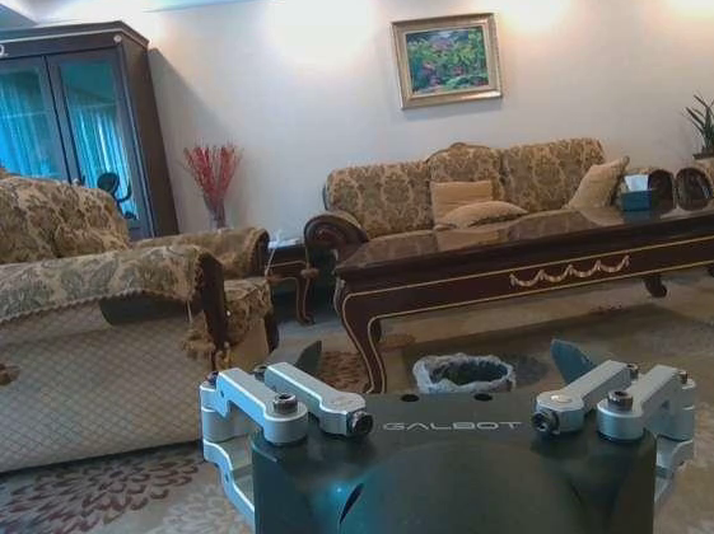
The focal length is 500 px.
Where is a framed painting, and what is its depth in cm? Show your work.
Position in the image: (447, 60)
Edges: (398, 65), (497, 53)
Size in the image = √((497 - 398)² + (65 - 53)²) = 100 px
Real size ≈ 78.3 cm
Distance from the camera = focal length × real size / size in the image = 500 × 78.3 / 100 = 391.5 cm
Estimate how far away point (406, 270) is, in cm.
176.9
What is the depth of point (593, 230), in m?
1.805
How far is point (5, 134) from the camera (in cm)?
331.1
